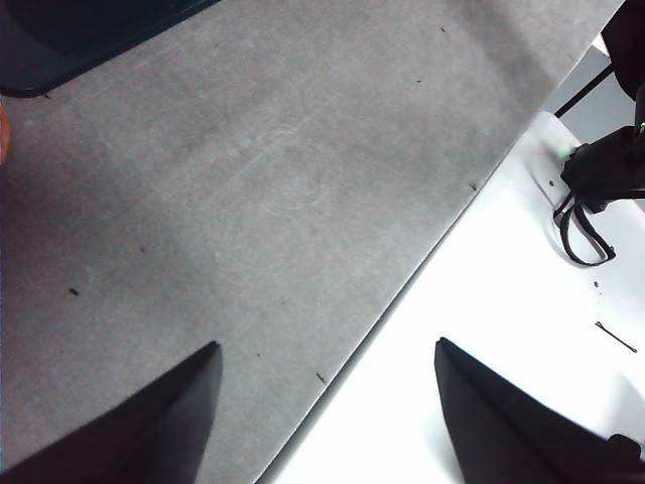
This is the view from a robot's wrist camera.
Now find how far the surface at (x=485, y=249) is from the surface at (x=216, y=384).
32.6 centimeters.
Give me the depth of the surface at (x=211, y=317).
28.7 centimeters.
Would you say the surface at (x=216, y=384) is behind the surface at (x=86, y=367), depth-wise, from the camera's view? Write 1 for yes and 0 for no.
0
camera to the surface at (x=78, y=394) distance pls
24.8 centimeters.
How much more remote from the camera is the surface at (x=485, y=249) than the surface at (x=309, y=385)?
9.4 centimeters.
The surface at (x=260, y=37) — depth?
35.5 centimeters.
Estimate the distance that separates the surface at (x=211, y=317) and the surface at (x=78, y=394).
8.1 centimeters.
